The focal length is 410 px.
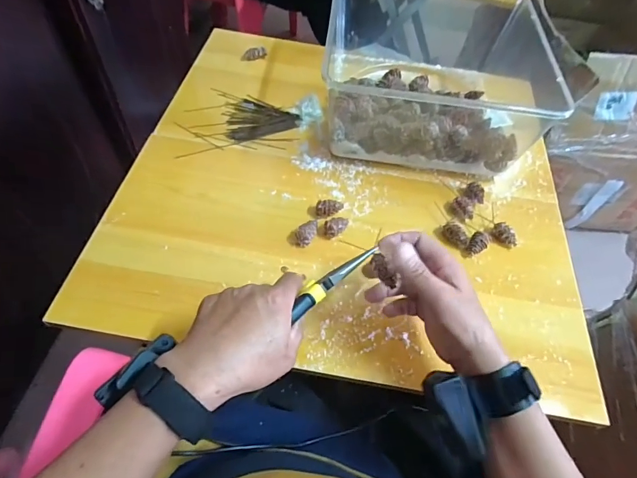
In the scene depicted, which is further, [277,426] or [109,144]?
[109,144]

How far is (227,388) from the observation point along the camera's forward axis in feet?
0.973

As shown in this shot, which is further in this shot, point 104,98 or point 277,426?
point 104,98

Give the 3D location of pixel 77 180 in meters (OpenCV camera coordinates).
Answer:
(-0.496, -0.121, 0.833)

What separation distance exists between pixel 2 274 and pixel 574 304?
87.8 centimetres

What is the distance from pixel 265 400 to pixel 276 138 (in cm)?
36.1

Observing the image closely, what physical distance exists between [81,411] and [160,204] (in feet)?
0.806

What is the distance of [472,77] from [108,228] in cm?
62.7

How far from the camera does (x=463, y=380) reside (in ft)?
1.130

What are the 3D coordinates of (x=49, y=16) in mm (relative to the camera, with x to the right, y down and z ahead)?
(-439, -364, 655)

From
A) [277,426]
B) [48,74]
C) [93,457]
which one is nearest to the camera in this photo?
[93,457]

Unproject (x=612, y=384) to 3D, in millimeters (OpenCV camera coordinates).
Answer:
(406, 201, 564)

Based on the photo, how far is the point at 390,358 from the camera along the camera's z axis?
1.435ft

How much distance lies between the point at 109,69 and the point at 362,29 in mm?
735

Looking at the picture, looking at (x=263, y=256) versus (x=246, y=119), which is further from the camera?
(x=246, y=119)

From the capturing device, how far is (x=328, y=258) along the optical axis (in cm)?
49.9

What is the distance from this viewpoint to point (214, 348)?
11.99 inches

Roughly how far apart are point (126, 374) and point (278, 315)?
0.408 feet

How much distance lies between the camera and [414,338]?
1.481 feet

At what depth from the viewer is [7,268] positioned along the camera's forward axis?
2.328 feet

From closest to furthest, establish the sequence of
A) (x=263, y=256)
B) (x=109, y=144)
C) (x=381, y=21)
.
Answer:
(x=263, y=256), (x=109, y=144), (x=381, y=21)

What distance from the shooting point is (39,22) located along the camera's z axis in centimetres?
64.8

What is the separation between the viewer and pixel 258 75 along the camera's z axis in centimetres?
68.1
